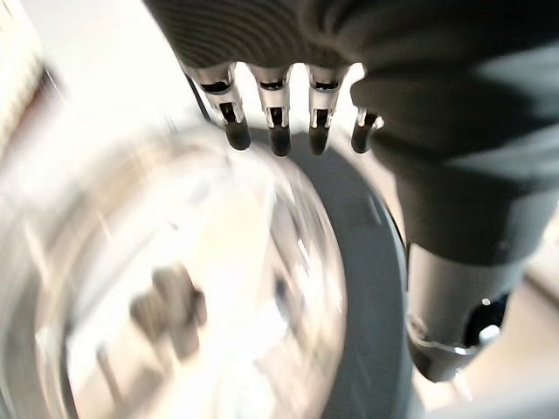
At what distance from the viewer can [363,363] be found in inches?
8.10

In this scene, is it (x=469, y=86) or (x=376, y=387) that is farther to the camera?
(x=376, y=387)

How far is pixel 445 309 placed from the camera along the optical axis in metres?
0.074

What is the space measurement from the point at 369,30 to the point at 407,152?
0.080 ft

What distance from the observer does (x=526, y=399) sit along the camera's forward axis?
248 millimetres

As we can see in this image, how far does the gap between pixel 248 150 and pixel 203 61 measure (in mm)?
266

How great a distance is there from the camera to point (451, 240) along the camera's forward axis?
63 mm

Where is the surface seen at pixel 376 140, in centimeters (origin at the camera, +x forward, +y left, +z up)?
(6.6, -2.2, 2.0)

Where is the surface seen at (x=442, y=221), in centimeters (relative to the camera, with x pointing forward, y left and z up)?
(6.2, -3.6, 0.1)

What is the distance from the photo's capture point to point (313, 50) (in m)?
0.071

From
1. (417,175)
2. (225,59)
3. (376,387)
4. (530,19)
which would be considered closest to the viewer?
(530,19)

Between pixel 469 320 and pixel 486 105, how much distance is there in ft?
0.182

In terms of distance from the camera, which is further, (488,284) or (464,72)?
(488,284)

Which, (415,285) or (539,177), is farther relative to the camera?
(415,285)

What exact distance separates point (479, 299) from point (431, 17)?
64 mm

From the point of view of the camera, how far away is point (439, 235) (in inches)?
2.54

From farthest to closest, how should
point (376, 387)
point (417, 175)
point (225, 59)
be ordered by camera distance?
point (376, 387) > point (225, 59) > point (417, 175)

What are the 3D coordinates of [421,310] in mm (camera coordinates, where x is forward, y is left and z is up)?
(80, -39, -25)

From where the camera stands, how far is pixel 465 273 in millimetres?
66

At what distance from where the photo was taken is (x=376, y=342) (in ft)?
0.684

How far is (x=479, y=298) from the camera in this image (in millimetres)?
69

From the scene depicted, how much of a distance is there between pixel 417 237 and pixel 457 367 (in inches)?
1.89

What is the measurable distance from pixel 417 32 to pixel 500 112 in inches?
0.76
